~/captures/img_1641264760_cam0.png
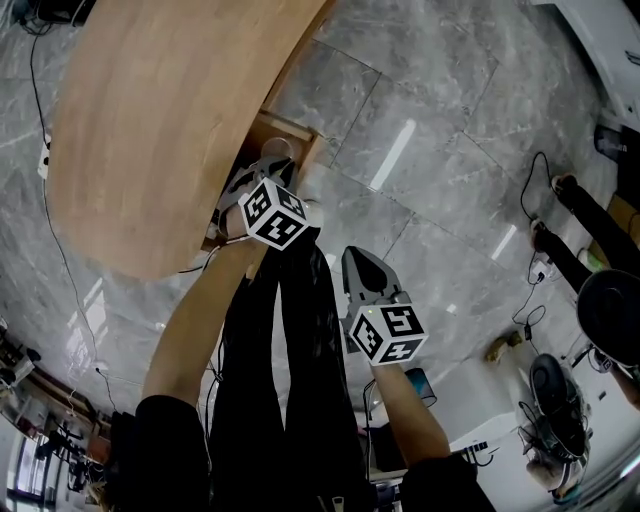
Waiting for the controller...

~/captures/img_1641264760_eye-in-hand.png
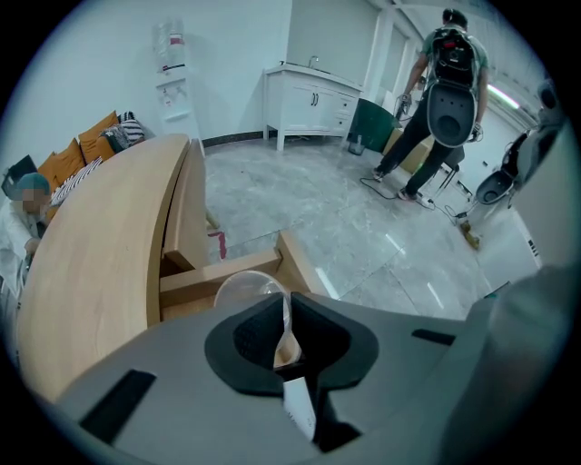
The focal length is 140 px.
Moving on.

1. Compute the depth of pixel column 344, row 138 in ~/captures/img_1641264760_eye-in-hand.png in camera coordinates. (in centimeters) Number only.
146.7
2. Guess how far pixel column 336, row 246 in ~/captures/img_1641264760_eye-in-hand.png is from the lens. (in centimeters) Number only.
63.5
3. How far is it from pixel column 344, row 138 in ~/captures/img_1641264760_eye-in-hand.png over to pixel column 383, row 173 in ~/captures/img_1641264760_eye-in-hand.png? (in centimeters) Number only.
75.7
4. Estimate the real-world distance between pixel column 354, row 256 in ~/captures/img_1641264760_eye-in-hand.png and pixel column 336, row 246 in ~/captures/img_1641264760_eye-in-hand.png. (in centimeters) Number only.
10.1
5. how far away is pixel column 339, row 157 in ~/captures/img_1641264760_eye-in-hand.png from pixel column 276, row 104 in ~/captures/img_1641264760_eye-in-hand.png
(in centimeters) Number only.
82.1
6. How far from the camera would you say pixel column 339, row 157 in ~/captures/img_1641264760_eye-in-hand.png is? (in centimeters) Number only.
132.5
